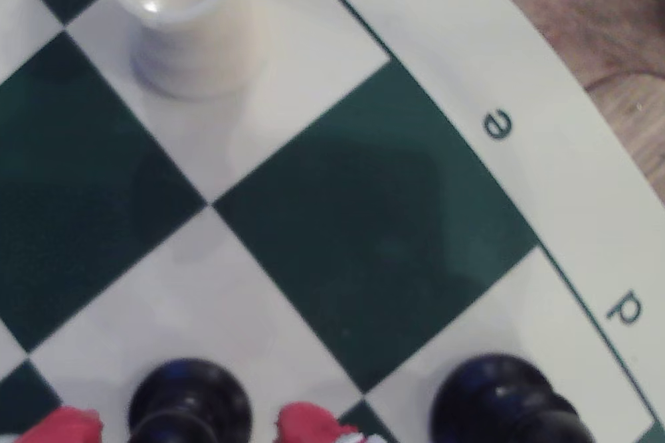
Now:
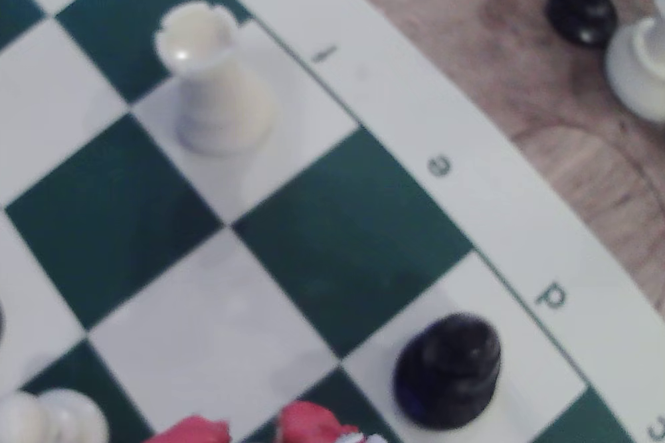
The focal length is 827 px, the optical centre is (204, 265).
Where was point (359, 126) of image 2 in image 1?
[391, 59]
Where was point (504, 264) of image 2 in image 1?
[574, 265]
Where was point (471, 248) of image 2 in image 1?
[535, 241]
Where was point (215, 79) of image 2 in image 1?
[194, 28]
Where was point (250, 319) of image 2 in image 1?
[245, 337]
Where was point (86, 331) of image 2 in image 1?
[27, 352]
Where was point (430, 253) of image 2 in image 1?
[482, 246]
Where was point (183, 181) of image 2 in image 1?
[145, 137]
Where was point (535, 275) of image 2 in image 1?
[608, 281]
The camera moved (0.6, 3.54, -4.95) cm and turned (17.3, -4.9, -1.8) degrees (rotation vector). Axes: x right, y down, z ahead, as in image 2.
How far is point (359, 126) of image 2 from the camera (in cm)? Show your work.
Match in image 1: (391, 59)
Lens distortion: too large to triangulate
Depth by eye: about 16.8 cm
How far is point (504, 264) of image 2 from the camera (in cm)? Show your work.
Match in image 1: (574, 265)
Lens distortion: too large to triangulate
Depth by eye: about 15.4 cm
